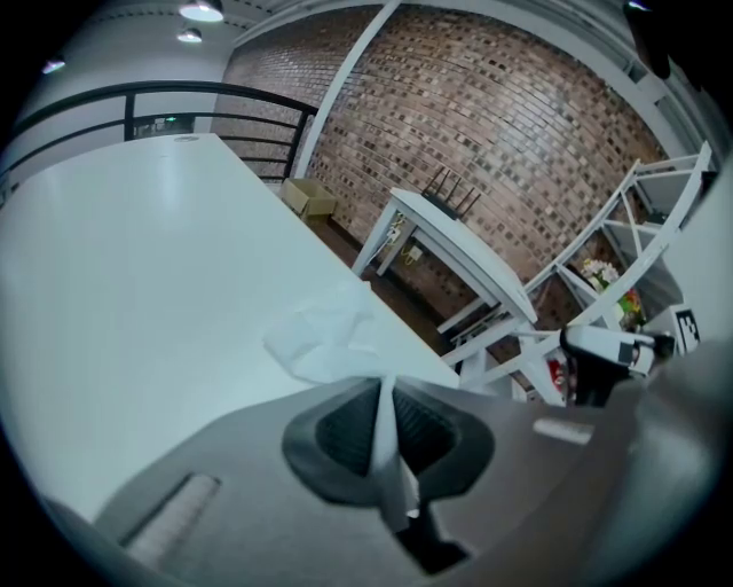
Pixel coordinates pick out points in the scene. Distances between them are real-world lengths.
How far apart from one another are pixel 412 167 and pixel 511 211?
70.1 centimetres

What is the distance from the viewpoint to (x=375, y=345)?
0.126 metres

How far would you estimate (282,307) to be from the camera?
110 millimetres

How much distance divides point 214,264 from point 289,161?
1.858 meters

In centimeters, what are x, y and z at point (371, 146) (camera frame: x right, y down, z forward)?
(0.0, -111.5, 109.2)

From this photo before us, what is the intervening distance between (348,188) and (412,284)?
38.62 inches

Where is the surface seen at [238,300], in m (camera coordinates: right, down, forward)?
(-0.087, 0.006, 0.097)

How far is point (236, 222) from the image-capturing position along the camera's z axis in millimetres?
138

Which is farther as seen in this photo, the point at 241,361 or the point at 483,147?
the point at 483,147

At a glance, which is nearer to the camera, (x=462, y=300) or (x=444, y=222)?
(x=444, y=222)

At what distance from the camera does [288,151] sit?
1.460 m

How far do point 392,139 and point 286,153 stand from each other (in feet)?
4.062

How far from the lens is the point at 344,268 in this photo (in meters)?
0.165

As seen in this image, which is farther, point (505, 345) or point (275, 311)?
point (505, 345)

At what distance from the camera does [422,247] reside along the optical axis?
1.198m

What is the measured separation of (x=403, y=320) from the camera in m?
1.231

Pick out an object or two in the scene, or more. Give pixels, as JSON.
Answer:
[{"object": "black railing", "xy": [218, 108]}, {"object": "tissue", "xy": [325, 338]}, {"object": "table", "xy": [138, 252]}]

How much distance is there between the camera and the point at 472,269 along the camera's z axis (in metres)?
0.596
